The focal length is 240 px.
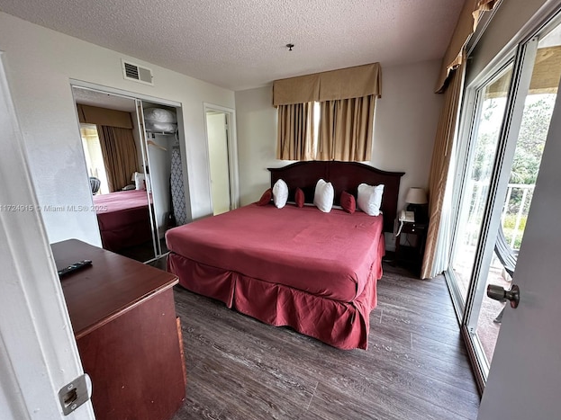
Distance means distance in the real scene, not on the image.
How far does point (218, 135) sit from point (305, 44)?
241cm

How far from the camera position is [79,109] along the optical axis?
7.86ft

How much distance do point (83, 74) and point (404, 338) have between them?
372cm

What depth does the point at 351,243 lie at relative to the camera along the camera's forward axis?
2097mm

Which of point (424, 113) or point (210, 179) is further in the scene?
point (210, 179)

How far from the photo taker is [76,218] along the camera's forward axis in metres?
2.38

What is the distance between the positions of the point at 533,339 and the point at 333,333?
1226 millimetres

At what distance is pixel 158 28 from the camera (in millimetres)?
2115

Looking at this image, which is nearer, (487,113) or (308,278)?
(308,278)

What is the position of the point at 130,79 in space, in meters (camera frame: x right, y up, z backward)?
(-1.69, 1.47, -2.70)

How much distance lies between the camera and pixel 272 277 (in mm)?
1921

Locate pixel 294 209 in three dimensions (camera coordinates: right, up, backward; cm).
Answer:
(19, 1, -336)

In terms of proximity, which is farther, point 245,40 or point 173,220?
point 173,220

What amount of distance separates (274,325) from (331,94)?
295 cm

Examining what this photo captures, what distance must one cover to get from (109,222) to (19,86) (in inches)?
58.7

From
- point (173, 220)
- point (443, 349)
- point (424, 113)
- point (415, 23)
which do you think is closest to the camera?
point (443, 349)

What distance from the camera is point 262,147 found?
162 inches

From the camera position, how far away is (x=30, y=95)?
79.4 inches

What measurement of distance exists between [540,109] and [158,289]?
2344mm

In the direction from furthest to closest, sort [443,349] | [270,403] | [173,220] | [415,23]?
[173,220], [415,23], [443,349], [270,403]

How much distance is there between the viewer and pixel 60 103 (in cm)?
220

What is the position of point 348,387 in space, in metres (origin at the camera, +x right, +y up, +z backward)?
(0.41, -1.09, -1.48)

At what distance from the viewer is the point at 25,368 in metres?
0.39
